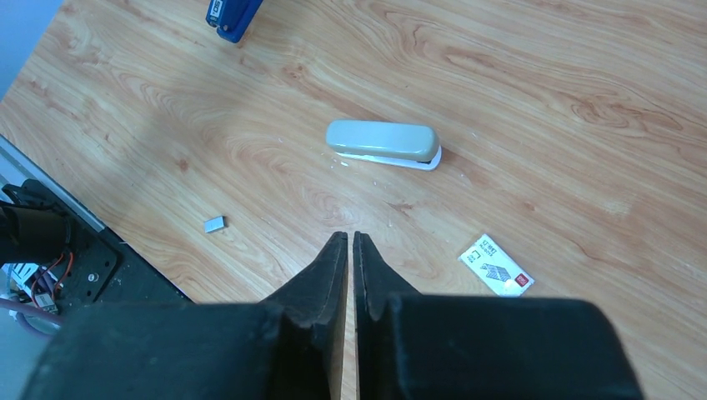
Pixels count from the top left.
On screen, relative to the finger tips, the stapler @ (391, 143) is higher.
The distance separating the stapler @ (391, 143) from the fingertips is 174 mm.
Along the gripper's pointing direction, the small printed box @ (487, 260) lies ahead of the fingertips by 69 mm.
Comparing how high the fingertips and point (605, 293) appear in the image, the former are higher.
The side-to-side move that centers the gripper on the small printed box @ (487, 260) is 120 mm right.
